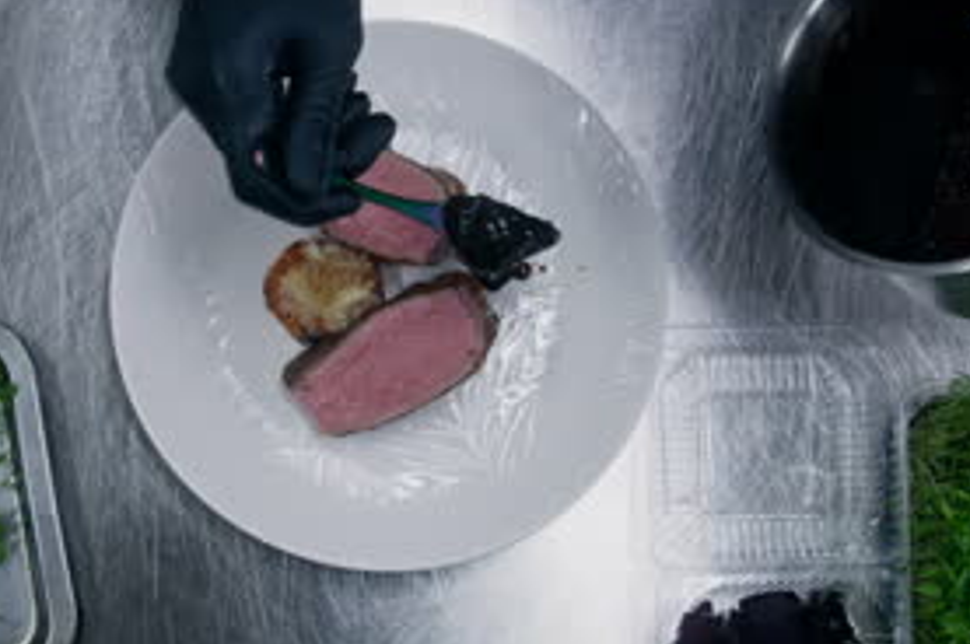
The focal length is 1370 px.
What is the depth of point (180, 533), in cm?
72.1
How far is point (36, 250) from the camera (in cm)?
73.1
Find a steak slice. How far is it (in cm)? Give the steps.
Pixel: (397, 358)
Edge pixels: (302, 407), (488, 306)
Size in pixels = √((488 − 302)² + (407 − 306)²) = 212 px
Physical size ≈ 10.4 cm
Distance = focal length × physical size / size in pixels = 1370 × 10.4 / 212 = 67.2 cm
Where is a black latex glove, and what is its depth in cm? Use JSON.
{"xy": [274, 50], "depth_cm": 64.1}
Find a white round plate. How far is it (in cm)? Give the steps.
Pixel: (460, 435)
Edge pixels: (152, 435), (649, 218)
Size in pixels = √((649 − 152)² + (435 − 218)²) = 542 px
Physical size ≈ 27.1 cm
Distance = focal length × physical size / size in pixels = 1370 × 27.1 / 542 = 68.5 cm
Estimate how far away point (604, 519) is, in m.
0.721
